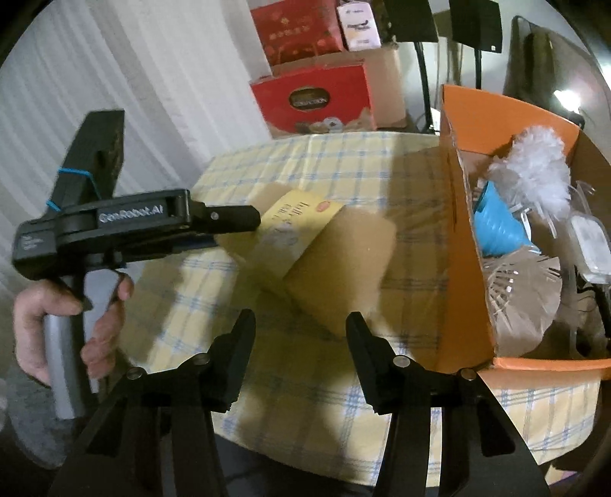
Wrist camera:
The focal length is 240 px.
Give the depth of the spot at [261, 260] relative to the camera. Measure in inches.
around 6.0 inches
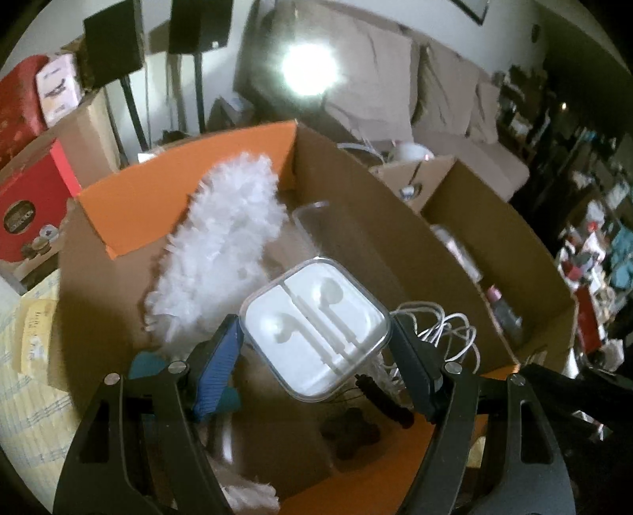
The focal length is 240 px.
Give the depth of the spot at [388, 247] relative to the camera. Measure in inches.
around 7.9 inches
